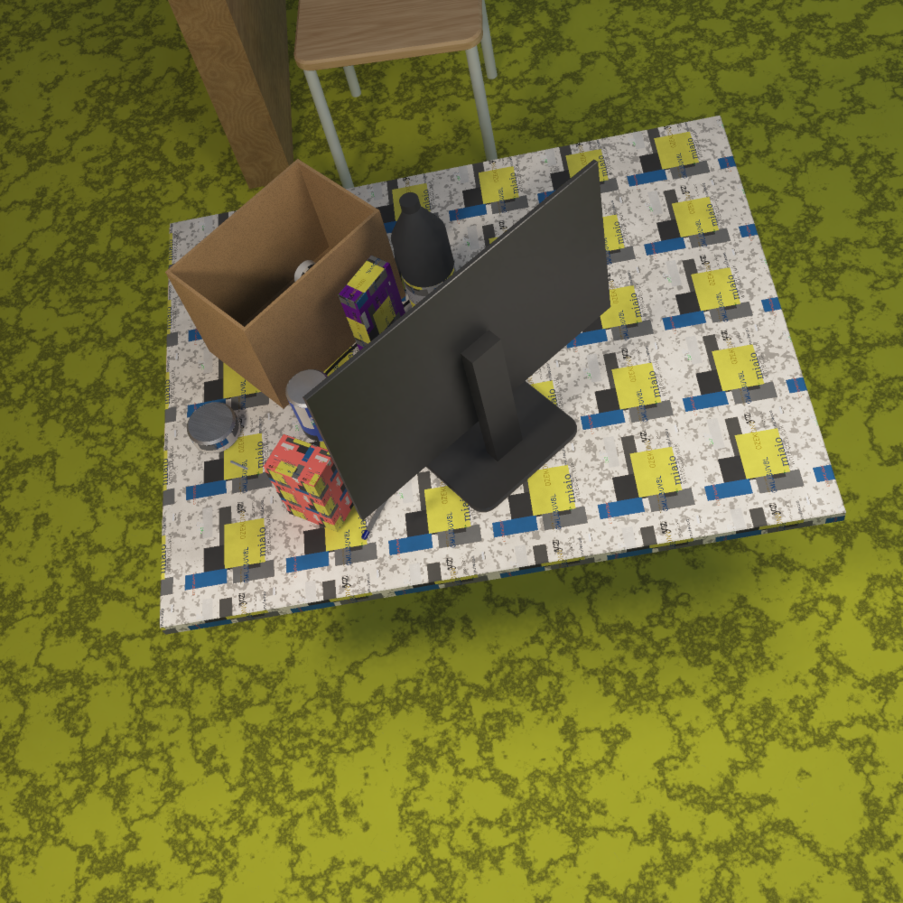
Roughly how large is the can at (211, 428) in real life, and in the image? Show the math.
True size ≈ 8.3 cm
Edges: (191, 441), (235, 415)
Size in pixels = √((235 − 191)² + (441 − 415)²) = 51 px
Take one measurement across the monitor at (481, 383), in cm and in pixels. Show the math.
True size ≈ 52.4 cm
Edges: (348, 493), (608, 281)
Size in pixels = √((608 − 348)² + (493 − 281)²) = 335 px
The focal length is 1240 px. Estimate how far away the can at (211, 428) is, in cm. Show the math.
Distance = focal length × true size ÷ size in pixels = 1240 × 8.3 ÷ 51 = 201.8 cm
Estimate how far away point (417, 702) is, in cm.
247.6
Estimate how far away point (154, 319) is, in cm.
312.1
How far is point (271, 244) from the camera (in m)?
2.14
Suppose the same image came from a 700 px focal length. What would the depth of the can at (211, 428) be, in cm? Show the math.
Distance = focal length × true size ÷ size in pixels = 700 × 8.3 ÷ 51 = 113.9 cm
